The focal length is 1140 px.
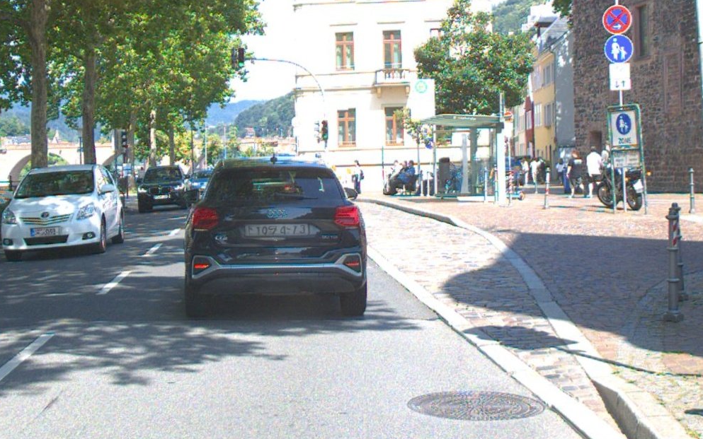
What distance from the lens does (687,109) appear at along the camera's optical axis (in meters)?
41.8

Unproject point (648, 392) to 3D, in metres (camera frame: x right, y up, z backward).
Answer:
(1.69, -0.94, -6.72)

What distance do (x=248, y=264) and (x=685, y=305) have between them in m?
4.04

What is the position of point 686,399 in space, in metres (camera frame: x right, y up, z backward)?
(1.84, -0.94, -6.48)

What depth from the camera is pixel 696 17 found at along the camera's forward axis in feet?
134

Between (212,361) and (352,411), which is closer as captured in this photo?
(352,411)

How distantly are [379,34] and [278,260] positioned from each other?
181ft

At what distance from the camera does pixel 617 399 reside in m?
7.09

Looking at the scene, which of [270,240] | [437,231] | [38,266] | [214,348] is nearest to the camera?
[214,348]

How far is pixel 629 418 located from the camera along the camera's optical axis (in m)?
6.64

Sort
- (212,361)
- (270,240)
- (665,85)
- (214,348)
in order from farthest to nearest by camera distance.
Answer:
(665,85), (270,240), (214,348), (212,361)

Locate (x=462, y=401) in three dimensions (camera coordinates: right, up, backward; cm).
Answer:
(70, -110, -736)

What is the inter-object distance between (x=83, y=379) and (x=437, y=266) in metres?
7.90

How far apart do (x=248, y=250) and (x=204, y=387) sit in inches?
116

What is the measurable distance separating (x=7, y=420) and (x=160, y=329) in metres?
3.85

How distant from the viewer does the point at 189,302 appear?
1237 centimetres

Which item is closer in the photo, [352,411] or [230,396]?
[352,411]

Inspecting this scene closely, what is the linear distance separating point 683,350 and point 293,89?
57.4 m

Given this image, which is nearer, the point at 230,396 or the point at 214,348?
the point at 230,396

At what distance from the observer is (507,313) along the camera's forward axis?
1082cm

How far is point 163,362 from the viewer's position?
8544mm

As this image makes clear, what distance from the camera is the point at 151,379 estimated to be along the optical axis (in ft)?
26.0

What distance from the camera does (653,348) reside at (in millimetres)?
8651
